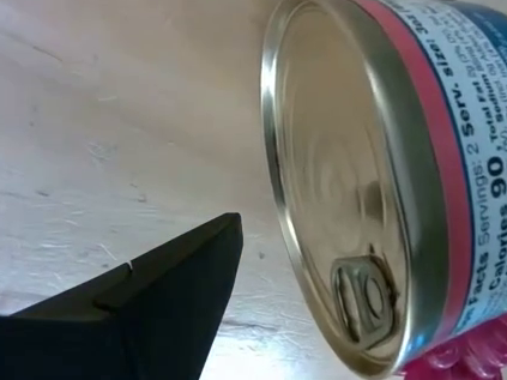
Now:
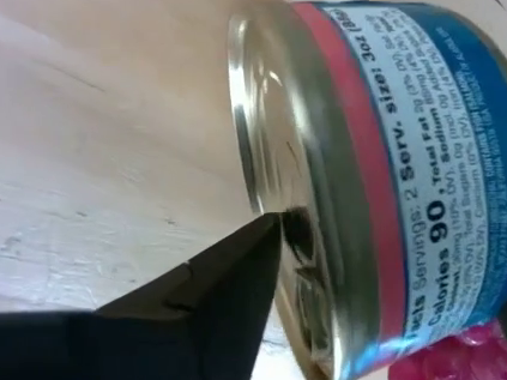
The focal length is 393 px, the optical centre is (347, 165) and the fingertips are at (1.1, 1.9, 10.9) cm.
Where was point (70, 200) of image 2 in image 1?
[28, 179]
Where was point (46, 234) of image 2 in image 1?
[5, 217]
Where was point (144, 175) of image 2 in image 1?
[110, 150]
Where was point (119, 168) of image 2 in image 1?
[81, 143]
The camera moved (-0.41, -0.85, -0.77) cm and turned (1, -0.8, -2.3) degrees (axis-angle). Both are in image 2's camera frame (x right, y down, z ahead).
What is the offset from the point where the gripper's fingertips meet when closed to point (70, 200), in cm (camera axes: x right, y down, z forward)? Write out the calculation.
Match in image 1: (28, 179)
Lens distortion: small
Corrected for the turn = (28, 179) rotated by (-1, 0.8, 2.3) degrees = (36, 173)
Disparity in x = 36 − 70 = -34 px
Pixels from centre = 36 − 347 = -311 px
Depth = (focal length × move right − pixels from centre × move ahead) / disparity = (393 × (-0.41) − (-311) × (-0.77)) / (-34) = (-161.13 − 239.47) / (-34) = -400.6 / (-34) = 11.8 cm
Right of the camera ≈ -8.5 cm
Down from the camera ≈ 1.1 cm
From the fingertips = (right, down, depth) − fingertips = (-8.5, 1.1, 11.8) − (1.1, 1.9, 10.9) = (-9.6, -0.8, 0.9) cm
Between the fingers? no
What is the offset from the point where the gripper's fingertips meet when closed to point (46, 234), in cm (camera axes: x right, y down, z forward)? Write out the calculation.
Match in image 1: (5, 217)
Lens distortion: small
Corrected for the turn = (5, 217) rotated by (-1, 0.8, 2.3) degrees = (12, 210)
Disparity in x = 12 − 46 = -34 px
Pixels from centre = 12 − 347 = -335 px
Depth = (focal length × move right − pixels from centre × move ahead) / disparity = (393 × (-0.41) − (-335) × (-0.77)) / (-34) = (-161.13 − 257.95) / (-34) = -419.08 / (-34) = 12.3 cm
Right of the camera ≈ -9.6 cm
Down from the camera ≈ 2.2 cm
From the fingertips = (right, down, depth) − fingertips = (-9.6, 2.2, 12.3) − (1.1, 1.9, 10.9) = (-10.7, 0.3, 1.4) cm
Between the fingers? no
